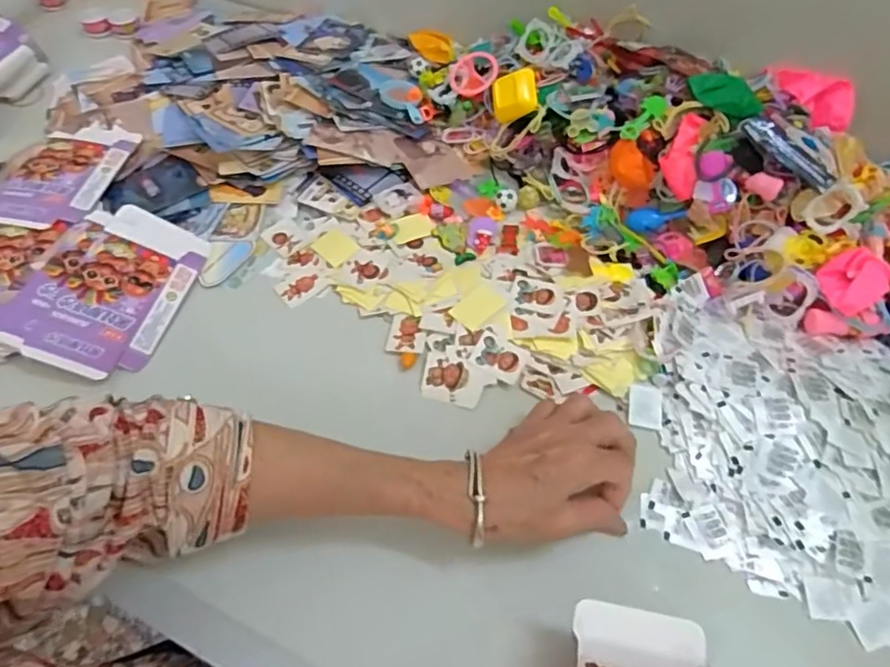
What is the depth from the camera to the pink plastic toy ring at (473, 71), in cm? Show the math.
Edges: (448, 74), (498, 74)
Actual size across the view ≈ 5.0 cm
Size in the image = 498 - 448 = 50 px
Focal length ≈ 610 px
Distance from the camera = focal length × actual size / size in the image = 610 × 5.0 / 50 = 61.0 cm
